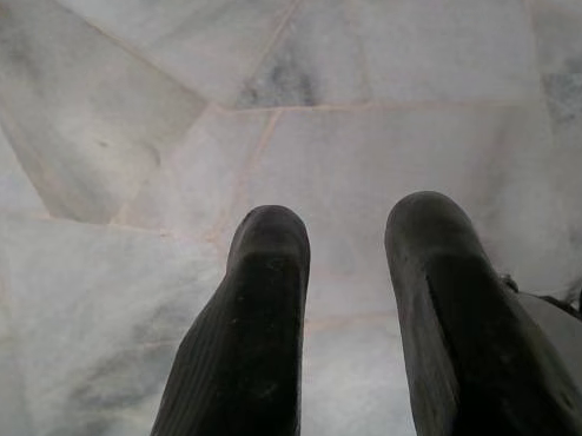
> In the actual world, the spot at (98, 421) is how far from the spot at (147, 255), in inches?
10.0 inches
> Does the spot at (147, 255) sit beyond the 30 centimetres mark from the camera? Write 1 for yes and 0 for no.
1
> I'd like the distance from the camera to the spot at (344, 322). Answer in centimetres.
66.2 centimetres
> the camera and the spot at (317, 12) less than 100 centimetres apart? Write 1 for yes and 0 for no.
1
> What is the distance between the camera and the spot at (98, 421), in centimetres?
71.7 centimetres
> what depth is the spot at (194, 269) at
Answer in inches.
27.1 inches
